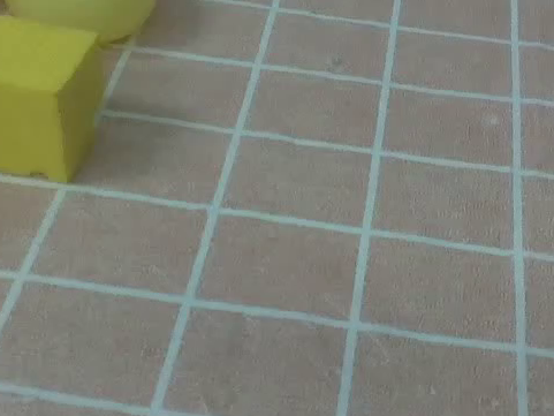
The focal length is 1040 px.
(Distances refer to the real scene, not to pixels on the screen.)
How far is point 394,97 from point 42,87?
5.12 inches

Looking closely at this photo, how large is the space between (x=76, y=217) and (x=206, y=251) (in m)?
0.04

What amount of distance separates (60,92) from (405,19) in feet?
0.53

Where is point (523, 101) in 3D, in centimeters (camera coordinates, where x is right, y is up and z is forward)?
(9.0, 3.9, 38.1)

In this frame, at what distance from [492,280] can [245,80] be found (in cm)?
12.4

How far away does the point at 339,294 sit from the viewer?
0.30 meters

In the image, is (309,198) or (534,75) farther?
(534,75)

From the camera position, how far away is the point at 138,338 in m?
0.29

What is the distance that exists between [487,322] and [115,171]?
0.423 ft

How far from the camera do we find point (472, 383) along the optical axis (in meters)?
0.28

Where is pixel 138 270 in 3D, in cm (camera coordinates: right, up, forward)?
(-4.1, -1.8, 30.9)

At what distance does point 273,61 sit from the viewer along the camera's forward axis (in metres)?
0.39

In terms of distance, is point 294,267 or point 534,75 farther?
point 534,75

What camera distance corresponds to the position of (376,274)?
31.2 centimetres

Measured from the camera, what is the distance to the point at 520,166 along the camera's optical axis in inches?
13.94

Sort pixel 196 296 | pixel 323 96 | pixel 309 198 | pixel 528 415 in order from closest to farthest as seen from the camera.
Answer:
1. pixel 528 415
2. pixel 196 296
3. pixel 309 198
4. pixel 323 96

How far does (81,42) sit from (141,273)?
0.08m

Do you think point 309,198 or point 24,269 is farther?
point 309,198

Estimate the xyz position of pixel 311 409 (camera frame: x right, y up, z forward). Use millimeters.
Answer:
(9, -53, 275)

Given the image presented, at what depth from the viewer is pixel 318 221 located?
32.8 centimetres

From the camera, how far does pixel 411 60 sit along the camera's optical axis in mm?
398

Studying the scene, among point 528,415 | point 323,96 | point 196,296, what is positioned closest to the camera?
point 528,415

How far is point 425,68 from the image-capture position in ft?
1.29
